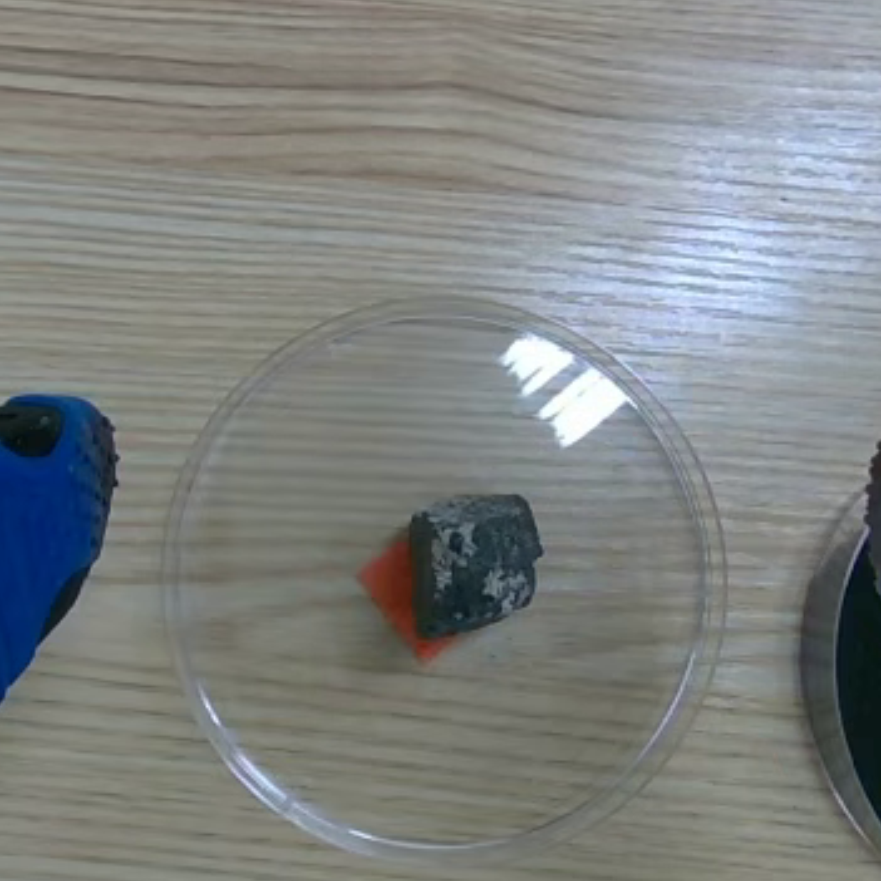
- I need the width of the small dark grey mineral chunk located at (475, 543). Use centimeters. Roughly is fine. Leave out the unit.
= 2
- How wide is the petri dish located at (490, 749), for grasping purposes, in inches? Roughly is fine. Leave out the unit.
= 4
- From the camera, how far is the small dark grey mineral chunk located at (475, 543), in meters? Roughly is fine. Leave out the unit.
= 0.16
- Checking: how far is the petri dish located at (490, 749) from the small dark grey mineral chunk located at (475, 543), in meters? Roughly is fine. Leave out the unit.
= 0.04
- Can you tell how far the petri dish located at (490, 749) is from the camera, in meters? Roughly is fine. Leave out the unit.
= 0.17
